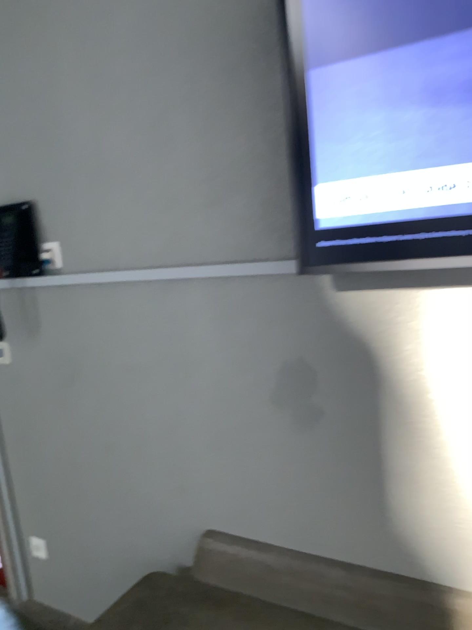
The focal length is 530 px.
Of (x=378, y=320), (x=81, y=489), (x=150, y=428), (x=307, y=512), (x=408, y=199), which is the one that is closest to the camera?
(x=408, y=199)

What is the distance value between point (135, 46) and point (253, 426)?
1099 mm

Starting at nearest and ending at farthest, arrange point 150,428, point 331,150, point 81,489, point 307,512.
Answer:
point 331,150, point 307,512, point 150,428, point 81,489

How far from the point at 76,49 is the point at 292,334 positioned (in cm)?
106

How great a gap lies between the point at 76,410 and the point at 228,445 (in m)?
0.64

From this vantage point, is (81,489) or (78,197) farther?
(81,489)

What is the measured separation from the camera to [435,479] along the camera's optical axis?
1.26 m

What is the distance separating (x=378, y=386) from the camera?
129cm

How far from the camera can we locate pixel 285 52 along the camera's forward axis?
125 cm

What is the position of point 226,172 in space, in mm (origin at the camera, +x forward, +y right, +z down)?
(1393, -28, -369)

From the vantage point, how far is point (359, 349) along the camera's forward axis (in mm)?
1297

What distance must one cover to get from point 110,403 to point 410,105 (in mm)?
1278

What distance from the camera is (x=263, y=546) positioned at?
1.54 m

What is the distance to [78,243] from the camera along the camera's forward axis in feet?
5.65

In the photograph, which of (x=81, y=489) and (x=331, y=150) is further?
(x=81, y=489)

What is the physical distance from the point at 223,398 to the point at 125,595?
71cm

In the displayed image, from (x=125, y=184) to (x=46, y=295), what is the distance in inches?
21.2

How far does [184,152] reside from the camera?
1.45 meters

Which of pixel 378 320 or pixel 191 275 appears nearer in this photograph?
pixel 378 320

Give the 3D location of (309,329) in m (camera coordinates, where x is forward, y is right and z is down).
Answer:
(1.36, 0.19, 0.04)

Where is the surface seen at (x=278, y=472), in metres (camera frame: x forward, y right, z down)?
(1.49, 0.11, 0.45)

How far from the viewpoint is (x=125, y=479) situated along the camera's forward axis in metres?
1.82

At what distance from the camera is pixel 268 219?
1.35 m
